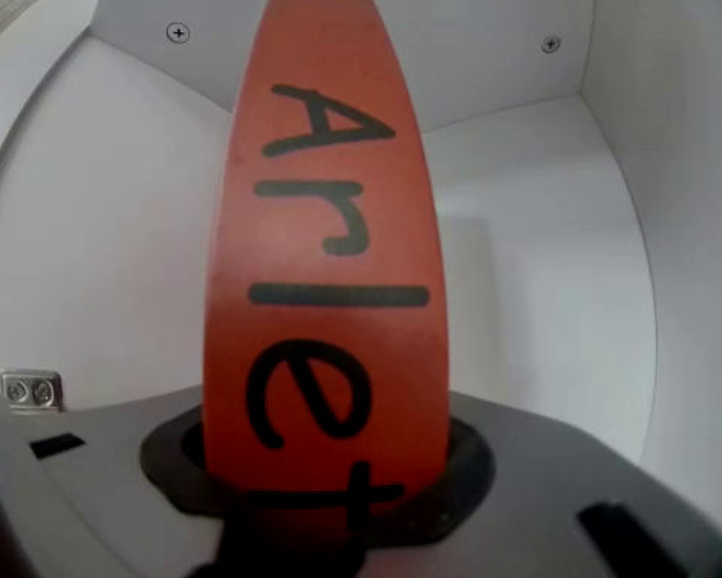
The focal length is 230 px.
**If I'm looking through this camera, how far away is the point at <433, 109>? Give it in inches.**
6.2 in

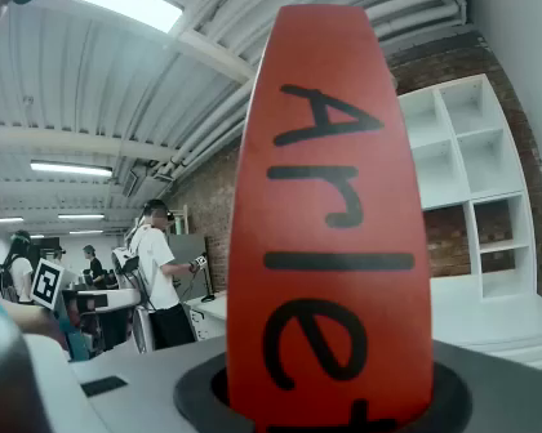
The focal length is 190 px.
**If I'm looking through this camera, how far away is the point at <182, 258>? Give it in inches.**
101.2 in

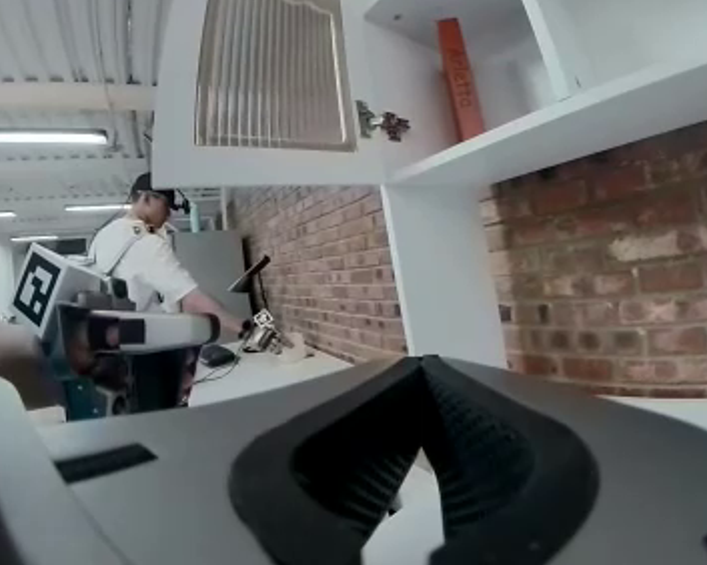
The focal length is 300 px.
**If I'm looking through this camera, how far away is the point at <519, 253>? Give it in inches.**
22.2 in

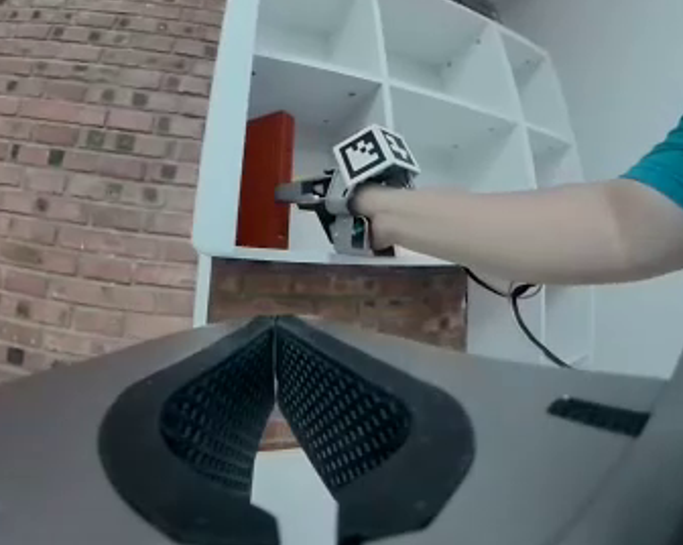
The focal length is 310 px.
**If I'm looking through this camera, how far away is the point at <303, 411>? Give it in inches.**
4.2 in

